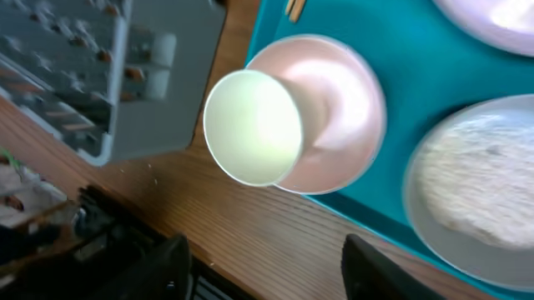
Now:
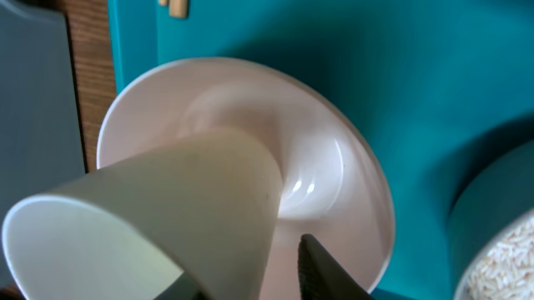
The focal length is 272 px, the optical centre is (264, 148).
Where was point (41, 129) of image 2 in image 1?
[194, 67]
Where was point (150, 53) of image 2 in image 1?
[269, 37]
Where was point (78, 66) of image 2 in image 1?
[221, 38]
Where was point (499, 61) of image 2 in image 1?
[456, 73]
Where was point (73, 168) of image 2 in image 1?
[196, 98]
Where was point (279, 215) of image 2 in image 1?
[318, 143]
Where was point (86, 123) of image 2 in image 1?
[213, 72]
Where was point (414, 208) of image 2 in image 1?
[399, 155]
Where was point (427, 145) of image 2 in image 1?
[413, 115]
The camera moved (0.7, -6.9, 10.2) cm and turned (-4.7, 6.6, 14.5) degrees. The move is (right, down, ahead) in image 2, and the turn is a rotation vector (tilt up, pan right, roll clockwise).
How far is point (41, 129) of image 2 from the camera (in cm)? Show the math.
Match in image 1: (194, 67)
Lens distortion: small
Corrected for the turn = (194, 67) rotated by (4.7, -6.6, -14.5) degrees = (135, 64)
Parallax in x = 135 − 41 = 94 px
Pixels from centre = 135 − 264 = -129 px
Depth = (focal length × move right − pixels from centre × move ahead) ÷ parallax = (272 × 0.7 − (-129) × 10.2) ÷ 94 = (190.4 − (-1315.8)) ÷ 94 = 1506.2 ÷ 94 = 16.0 cm
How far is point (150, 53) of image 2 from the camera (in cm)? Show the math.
Match in image 1: (269, 37)
Lens distortion: small
Corrected for the turn = (269, 37) rotated by (4.7, -6.6, -14.5) degrees = (205, 15)
Parallax in x = 205 − 150 = 55 px
Pixels from centre = 205 − 264 = -59 px
Depth = (focal length × move right − pixels from centre × move ahead) ÷ parallax = (272 × 0.7 − (-59) × 10.2) ÷ 55 = (190.4 − (-601.8)) ÷ 55 = 792.2 ÷ 55 = 14.4 cm
